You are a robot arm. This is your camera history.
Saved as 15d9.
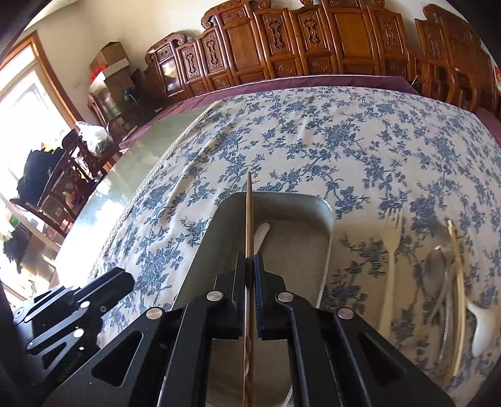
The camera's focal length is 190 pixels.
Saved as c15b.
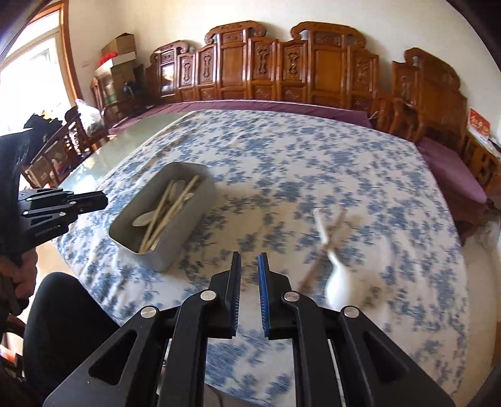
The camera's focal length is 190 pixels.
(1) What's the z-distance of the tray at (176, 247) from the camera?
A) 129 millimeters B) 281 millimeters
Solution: B
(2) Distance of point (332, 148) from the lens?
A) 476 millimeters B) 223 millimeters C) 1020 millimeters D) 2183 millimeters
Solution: A
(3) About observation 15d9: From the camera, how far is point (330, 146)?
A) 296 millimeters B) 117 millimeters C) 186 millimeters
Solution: A
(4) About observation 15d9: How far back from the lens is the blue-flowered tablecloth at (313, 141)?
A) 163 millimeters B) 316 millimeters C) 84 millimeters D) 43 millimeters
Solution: B
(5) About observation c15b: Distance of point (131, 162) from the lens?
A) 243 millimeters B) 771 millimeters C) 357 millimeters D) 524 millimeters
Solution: D
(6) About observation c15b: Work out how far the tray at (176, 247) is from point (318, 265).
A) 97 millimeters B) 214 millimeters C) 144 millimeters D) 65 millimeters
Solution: B
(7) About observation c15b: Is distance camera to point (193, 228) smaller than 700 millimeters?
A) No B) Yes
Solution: B
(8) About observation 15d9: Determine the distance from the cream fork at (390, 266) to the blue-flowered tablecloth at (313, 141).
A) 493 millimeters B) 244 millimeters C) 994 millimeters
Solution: B
